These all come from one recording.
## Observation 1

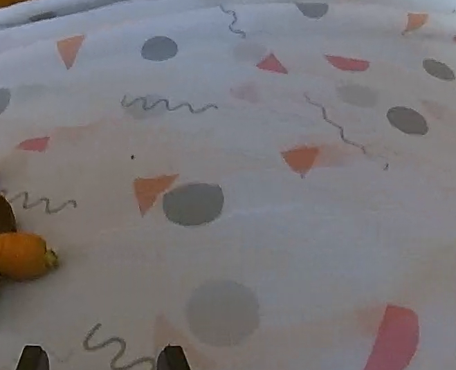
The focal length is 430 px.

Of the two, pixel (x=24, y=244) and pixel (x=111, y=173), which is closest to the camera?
The nearer one is pixel (x=24, y=244).
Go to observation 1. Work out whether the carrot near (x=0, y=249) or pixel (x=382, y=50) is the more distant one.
Pixel (x=382, y=50) is more distant.
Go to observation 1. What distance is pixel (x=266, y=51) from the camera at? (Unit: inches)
It's roughly 13.0 inches from the lens.
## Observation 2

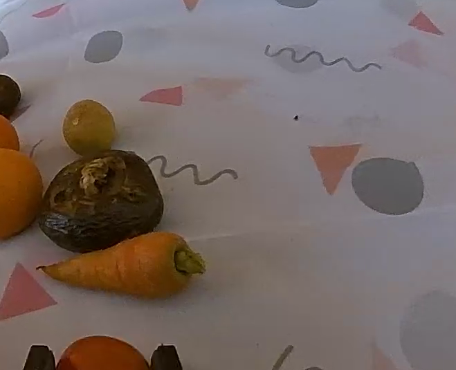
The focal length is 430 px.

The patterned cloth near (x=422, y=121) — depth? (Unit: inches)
About 7.5 inches.
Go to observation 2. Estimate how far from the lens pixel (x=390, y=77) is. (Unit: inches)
Close to 8.5 inches.
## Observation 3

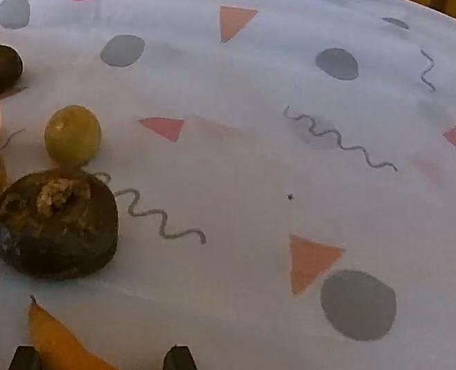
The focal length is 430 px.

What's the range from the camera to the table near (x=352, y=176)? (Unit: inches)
Estimated at 7.9 inches.
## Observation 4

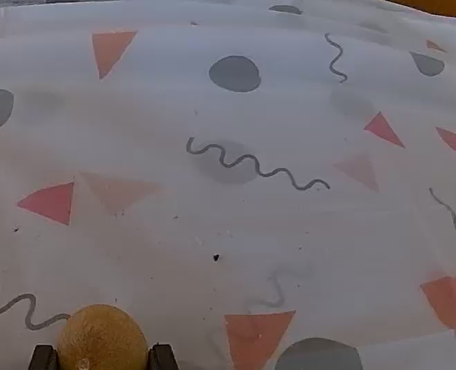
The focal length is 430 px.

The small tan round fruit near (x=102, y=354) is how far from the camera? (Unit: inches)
3.9 inches, roughly.
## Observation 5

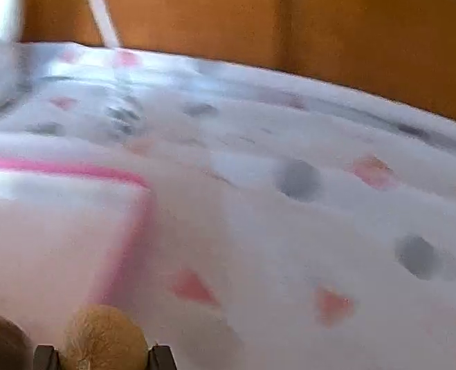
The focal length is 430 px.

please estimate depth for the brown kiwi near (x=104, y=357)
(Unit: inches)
3.8 inches from the camera.
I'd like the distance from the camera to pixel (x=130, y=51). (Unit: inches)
Its depth is about 16.8 inches.
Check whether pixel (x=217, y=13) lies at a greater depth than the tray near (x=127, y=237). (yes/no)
Yes
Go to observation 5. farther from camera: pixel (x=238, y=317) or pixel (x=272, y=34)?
My answer is pixel (x=272, y=34).
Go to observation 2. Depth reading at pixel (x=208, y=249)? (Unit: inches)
Roughly 6.0 inches from the viewpoint.
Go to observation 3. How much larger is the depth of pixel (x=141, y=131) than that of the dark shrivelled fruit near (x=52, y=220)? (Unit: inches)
It's 2.9 inches deeper.
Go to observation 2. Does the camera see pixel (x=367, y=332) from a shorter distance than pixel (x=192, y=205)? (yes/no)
Yes
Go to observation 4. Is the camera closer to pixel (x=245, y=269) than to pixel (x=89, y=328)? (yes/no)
No
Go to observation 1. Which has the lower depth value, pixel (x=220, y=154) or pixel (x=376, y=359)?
Closer: pixel (x=376, y=359)
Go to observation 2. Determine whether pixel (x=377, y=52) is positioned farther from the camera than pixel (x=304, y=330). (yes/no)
Yes
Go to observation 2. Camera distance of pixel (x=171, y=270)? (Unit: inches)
Depth: 5.1 inches.
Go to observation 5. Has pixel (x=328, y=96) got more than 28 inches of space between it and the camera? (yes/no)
No
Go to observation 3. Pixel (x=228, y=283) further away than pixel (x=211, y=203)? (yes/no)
No
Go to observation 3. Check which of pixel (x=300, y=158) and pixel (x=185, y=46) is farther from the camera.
Pixel (x=185, y=46).
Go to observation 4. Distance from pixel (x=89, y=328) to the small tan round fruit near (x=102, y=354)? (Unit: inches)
0.3 inches or so.
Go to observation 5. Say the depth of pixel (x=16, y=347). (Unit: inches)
I'd say 6.1 inches.
